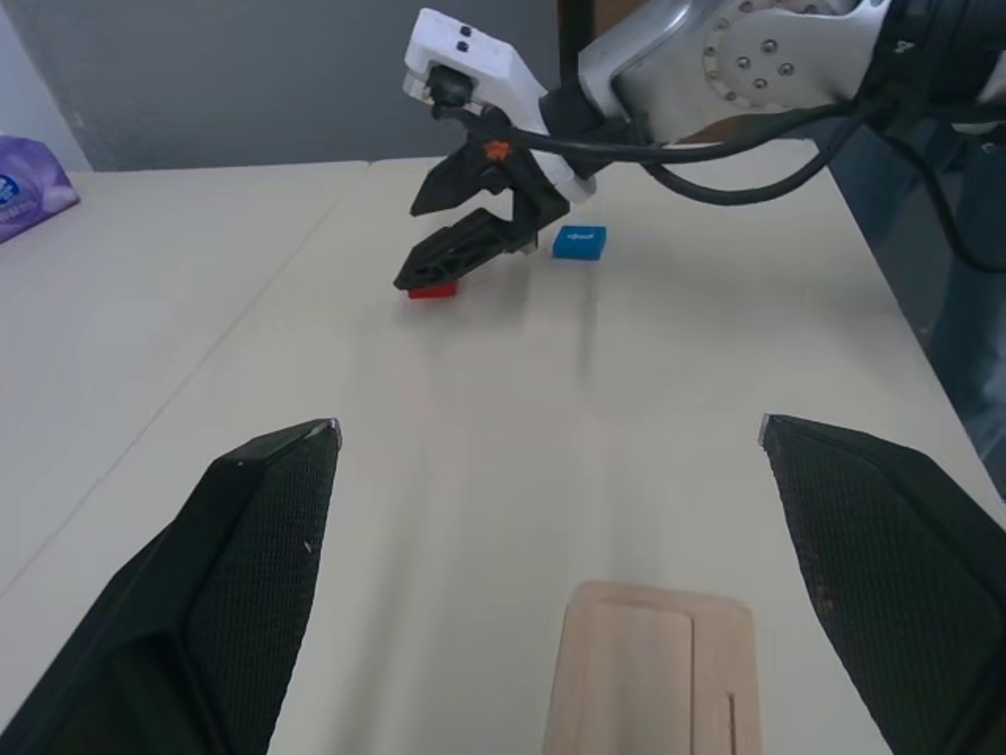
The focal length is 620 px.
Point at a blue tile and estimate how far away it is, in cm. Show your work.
Location: (580, 243)
Edges: (554, 242), (604, 244)
Size in the image = √((604 − 554)² + (244 − 242)²) = 50 px
Actual size ≈ 3.3 cm
Distance from the camera = focal length × actual size ÷ size in the image = 620 × 3.3 ÷ 50 = 40.9 cm
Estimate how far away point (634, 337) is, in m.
0.347
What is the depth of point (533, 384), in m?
0.328
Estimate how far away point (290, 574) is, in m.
0.080
